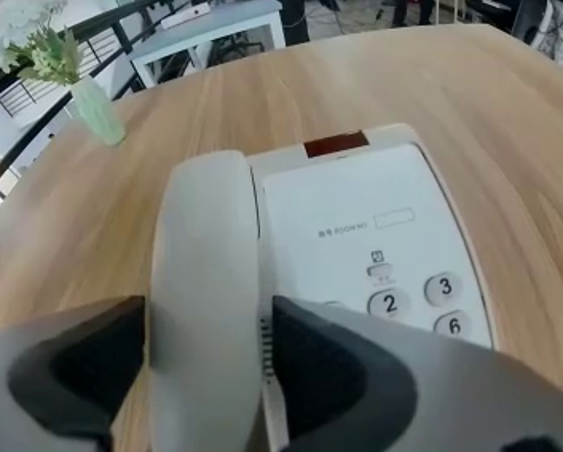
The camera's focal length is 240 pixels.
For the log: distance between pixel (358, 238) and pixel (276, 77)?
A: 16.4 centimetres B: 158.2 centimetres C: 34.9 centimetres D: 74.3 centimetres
C
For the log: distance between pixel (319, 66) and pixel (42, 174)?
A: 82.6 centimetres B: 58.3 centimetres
B
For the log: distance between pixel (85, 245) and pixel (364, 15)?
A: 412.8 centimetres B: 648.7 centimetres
A
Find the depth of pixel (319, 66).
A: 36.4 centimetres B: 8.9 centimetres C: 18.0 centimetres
A
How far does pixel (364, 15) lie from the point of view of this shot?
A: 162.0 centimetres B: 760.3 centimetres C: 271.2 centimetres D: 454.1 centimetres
C
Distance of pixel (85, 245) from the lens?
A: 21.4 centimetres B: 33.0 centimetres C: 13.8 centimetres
A
